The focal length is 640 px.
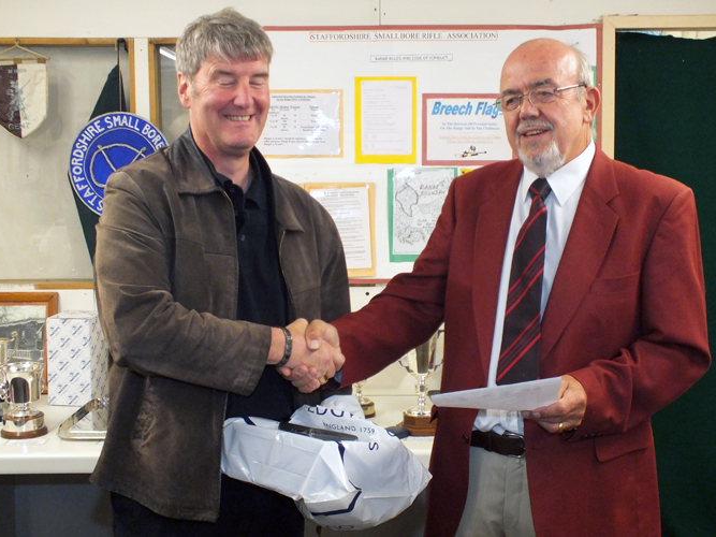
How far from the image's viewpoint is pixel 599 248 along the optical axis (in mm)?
1357

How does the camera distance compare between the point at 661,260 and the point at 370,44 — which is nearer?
the point at 661,260

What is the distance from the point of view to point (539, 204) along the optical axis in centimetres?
144

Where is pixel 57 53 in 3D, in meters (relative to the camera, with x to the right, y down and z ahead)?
(-1.16, -0.83, 2.48)

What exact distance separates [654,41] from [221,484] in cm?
226

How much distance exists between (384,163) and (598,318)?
4.35 feet

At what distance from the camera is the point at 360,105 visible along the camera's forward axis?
8.11 feet

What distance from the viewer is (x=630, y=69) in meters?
2.51

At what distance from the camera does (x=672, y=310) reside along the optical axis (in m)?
1.29

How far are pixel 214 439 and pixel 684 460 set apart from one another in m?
2.08

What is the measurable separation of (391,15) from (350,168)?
60cm

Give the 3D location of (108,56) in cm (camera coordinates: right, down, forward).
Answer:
(-96, -82, 249)

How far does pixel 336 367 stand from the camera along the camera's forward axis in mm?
1581

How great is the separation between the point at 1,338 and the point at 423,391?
1.47 metres

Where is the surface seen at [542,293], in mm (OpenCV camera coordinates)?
(401, 55, 1388)

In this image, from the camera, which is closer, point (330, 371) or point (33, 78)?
point (330, 371)

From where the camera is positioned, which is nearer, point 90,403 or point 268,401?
point 268,401

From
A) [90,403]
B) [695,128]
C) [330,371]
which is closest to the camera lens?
[330,371]

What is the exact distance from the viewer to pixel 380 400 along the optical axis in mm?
2457

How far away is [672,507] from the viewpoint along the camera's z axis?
258 cm

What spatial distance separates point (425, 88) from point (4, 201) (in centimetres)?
170

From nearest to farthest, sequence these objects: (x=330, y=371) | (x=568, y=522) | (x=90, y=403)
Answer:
(x=568, y=522) → (x=330, y=371) → (x=90, y=403)

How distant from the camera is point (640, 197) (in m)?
1.39
